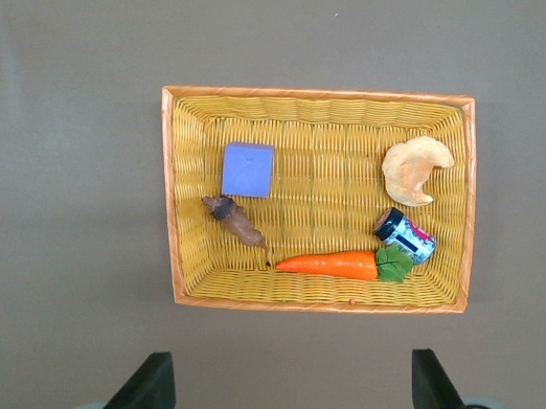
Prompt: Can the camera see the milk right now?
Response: No.

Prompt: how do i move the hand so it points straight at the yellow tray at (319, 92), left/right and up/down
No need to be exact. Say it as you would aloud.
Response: Twelve millimetres to the right, one hundred sixty-one millimetres up.

